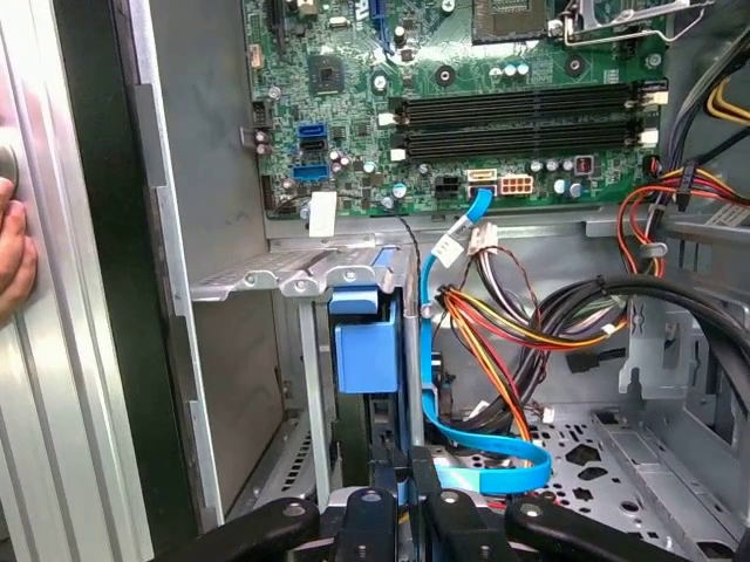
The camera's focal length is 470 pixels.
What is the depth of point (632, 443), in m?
0.295
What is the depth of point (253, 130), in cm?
29.0
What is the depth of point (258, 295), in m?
0.303
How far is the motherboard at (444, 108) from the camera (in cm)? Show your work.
Physical size ≈ 23.7 cm
Opposite edges: (252, 108), (659, 108)
Size in the image = 659 − 252 = 407 px
Distance = focal length × physical size ÷ size in the image = 470 × 23.7 ÷ 407 = 27.4 cm
